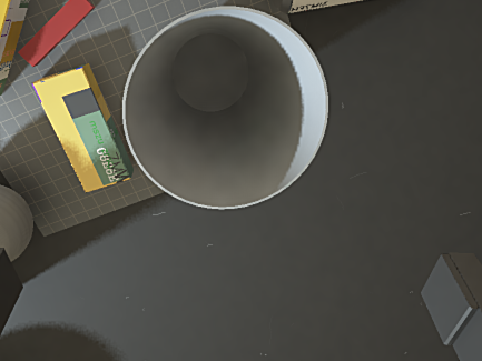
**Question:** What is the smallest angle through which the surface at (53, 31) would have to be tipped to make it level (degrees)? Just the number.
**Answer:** 0

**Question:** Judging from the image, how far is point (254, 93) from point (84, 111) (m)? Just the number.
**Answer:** 0.123

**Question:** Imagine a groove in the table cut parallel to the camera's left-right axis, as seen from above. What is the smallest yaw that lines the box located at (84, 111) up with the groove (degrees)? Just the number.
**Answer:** 75

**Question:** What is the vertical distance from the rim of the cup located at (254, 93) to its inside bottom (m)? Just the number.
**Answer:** 0.127

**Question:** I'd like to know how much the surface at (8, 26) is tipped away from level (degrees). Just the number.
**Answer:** 89

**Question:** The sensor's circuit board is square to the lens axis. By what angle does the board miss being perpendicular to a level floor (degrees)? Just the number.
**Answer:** 65

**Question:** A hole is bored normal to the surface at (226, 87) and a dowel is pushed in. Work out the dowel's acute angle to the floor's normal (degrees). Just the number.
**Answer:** 0

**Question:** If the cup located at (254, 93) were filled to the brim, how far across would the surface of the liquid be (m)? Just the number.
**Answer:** 0.091

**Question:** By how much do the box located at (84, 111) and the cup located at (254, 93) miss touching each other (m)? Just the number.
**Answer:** 0.051

